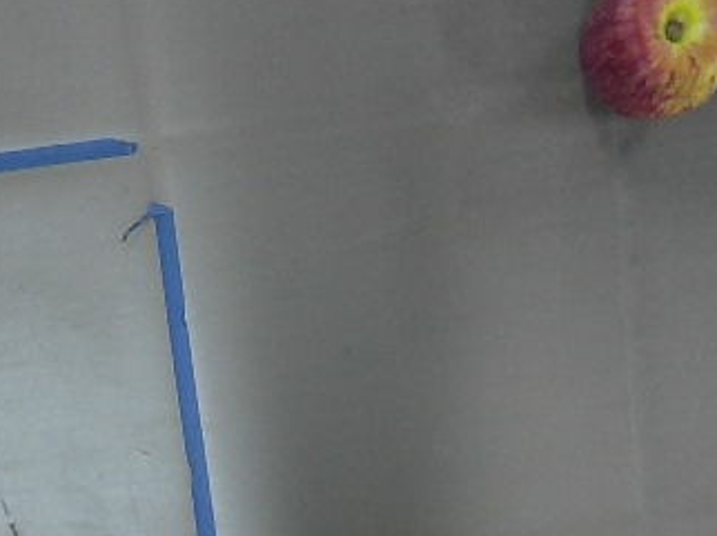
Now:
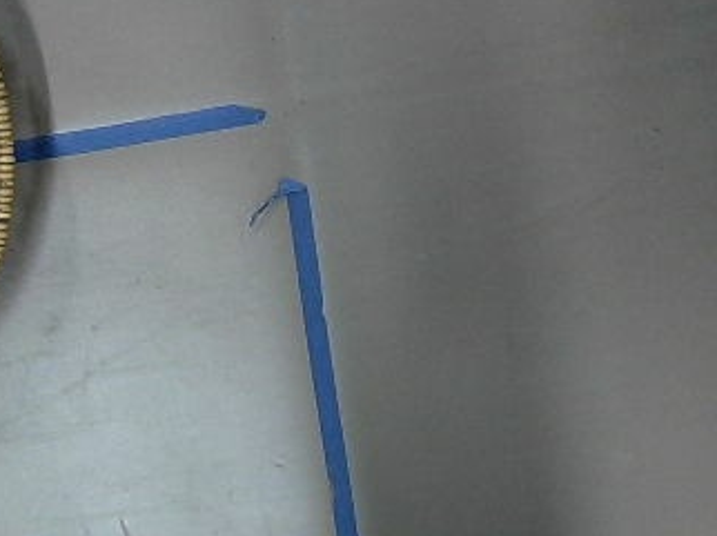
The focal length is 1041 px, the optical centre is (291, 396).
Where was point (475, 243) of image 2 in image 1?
[315, 263]
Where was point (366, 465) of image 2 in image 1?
[220, 454]
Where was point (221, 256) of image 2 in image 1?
[96, 268]
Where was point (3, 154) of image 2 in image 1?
out of view
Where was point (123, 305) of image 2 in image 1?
[8, 308]
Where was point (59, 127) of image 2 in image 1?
out of view
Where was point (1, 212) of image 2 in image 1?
out of view
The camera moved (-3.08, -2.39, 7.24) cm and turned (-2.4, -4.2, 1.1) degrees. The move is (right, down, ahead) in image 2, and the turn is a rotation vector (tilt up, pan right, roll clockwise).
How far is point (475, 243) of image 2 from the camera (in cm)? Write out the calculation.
Same point in image 1: (315, 263)
Lens distortion: small
Without the rotation = (315, 263) rotated by (2.4, 4.2, -1.1) degrees = (389, 217)
Disparity in x = 389 - 475 = -86 px
Pixels from centre = 389 - 291 = 98 px
Depth = (focal length * move right - pixels from centre * move ahead) / disparity = (1041 * (-3.08) - 98 * 7.24) / (-86) = (-3206.28 - 709.52) / (-86) = -3915.8 / (-86) = 45.5 cm
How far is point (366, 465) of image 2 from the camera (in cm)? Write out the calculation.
Same point in image 1: (220, 454)
Lens distortion: small
Without the rotation = (220, 454) rotated by (2.4, 4.2, -1.1) degrees = (297, 411)
Disparity in x = 297 - 366 = -69 px
Pixels from centre = 297 - 291 = 6 px
Depth = (focal length * move right - pixels from centre * move ahead) / disparity = (1041 * (-3.08) - 6 * 7.24) / (-69) = (-3206.28 - 43.44) / (-69) = -3249.72 / (-69) = 47.1 cm
